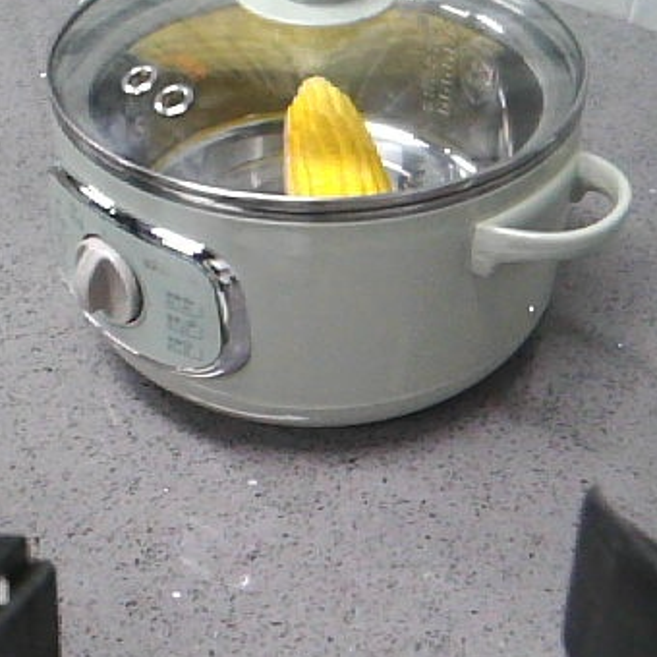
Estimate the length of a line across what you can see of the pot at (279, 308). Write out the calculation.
Physical size: about 24.1 cm
Opposite edges: (67, 278), (582, 64)
Apparent size = sqrt((582 - 67)^2 + (278 - 64)^2) = 558 px
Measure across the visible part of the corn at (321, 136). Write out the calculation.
Physical size: about 4.4 cm
Opposite edges: (285, 136), (370, 136)
Apparent size = 370 - 285 = 85 px
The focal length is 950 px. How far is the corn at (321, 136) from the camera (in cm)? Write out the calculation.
Distance = focal length * physical size / apparent size = 950 * 4.4 / 85 = 49.2 cm
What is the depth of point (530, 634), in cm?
37.2
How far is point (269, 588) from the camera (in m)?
0.387
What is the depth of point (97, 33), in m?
0.453
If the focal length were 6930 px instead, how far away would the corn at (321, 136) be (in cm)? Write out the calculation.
Distance = focal length * physical size / apparent size = 6930 * 4.4 / 85 = 358.7 cm
